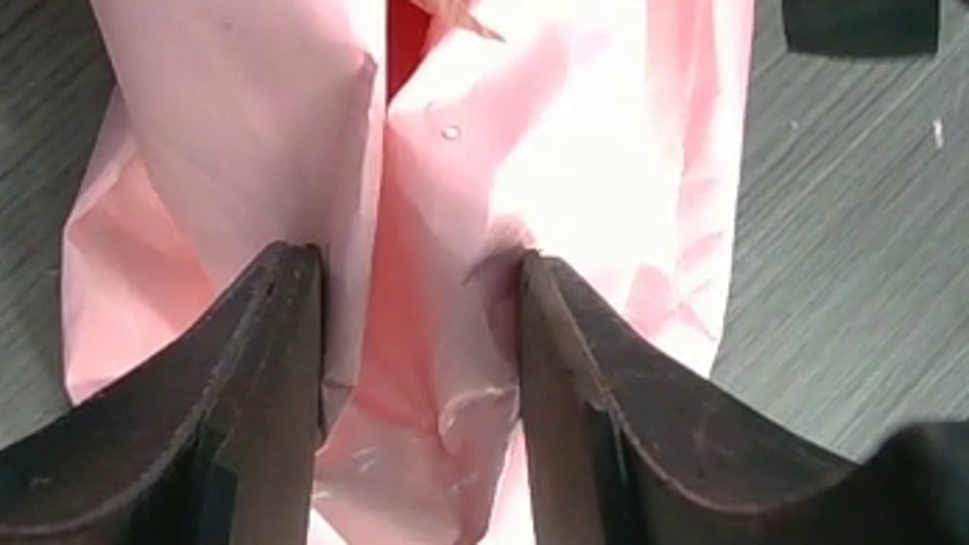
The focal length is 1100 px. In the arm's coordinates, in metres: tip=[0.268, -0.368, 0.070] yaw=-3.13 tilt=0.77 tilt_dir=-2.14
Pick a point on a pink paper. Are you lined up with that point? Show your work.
Pink paper: pixel (621, 20)
Going straight down, the gripper lands at: (416, 271)
Error right in the image ≈ 0.025 m
Error up in the image ≈ 0.034 m
Image right, in the arm's axes = (cos(yaw), sin(yaw)) = (cos(-3.13), sin(-3.13)) = (-1.000, -0.012)
Image up, in the arm's axes = (-sin(yaw), cos(yaw)) = (0.012, -1.000)
Move = error right * image right + error up * image up = 0.025 * (-1.000, -0.012) + 0.034 * (0.012, -1.000) = (-0.025, -0.034) m
Target = tip + move = (0.268, -0.368) + (-0.025, -0.034) = (0.243, -0.402) m
Length of the move = sqrt((-0.025)^2 + (-0.034)^2) = 0.042 m
Lined up (within 0.02 m)? 0.042 >= 0.02, so no
